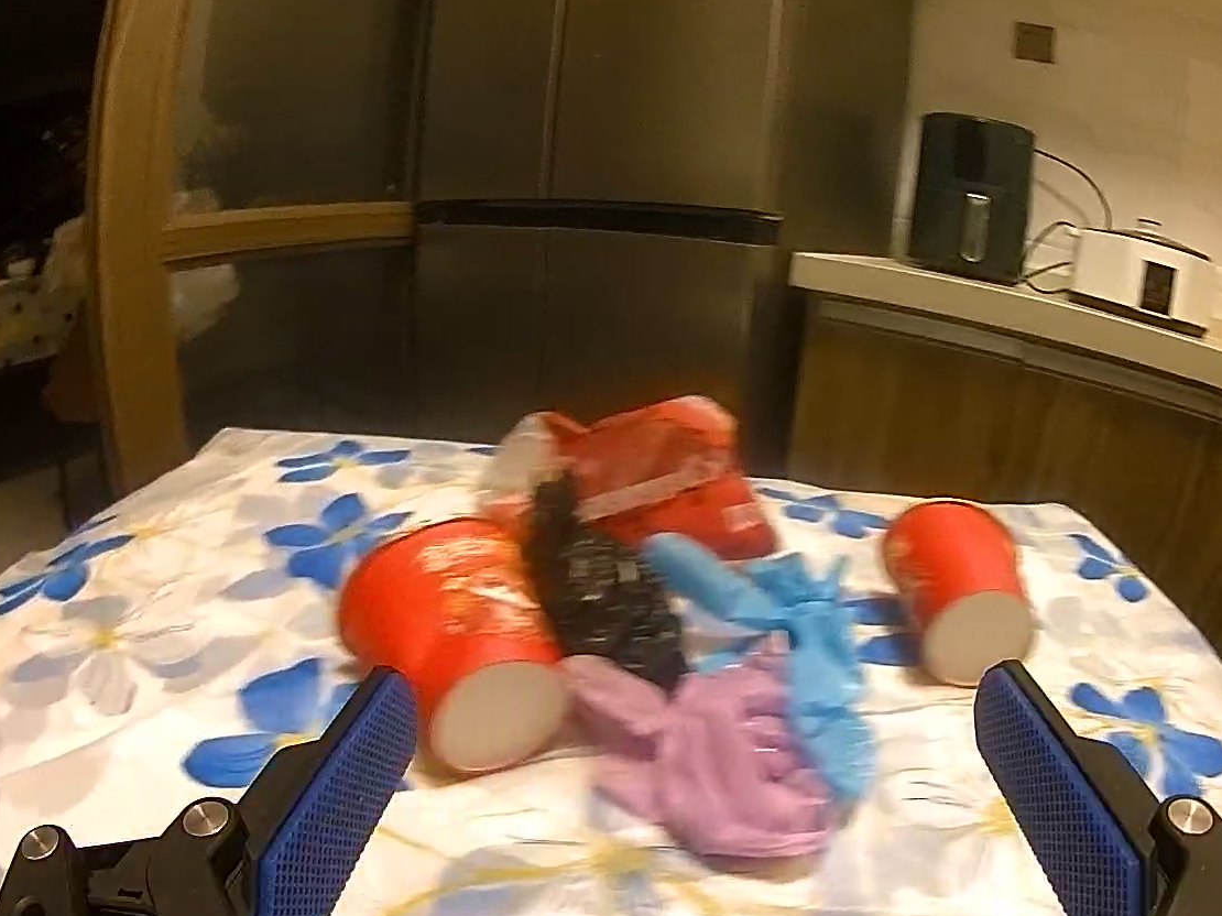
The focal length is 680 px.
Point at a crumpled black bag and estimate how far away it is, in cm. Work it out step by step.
Position in the image: (607, 600)
Edges: (543, 482), (642, 679)
Size in pixels = sqrt((642 - 543)^2 + (679 - 482)^2) = 220 px
Physical size ≈ 8.1 cm
Depth = focal length * physical size / size in pixels = 680 * 8.1 / 220 = 25.0 cm
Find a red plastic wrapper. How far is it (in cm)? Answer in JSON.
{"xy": [667, 473], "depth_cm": 33.1}
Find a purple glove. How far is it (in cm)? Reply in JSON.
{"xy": [733, 776], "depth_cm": 19.6}
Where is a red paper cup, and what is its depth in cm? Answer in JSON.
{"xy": [453, 633], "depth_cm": 21.0}
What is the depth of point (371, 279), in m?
1.193
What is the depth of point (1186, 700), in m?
0.288
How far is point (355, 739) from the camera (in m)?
0.086
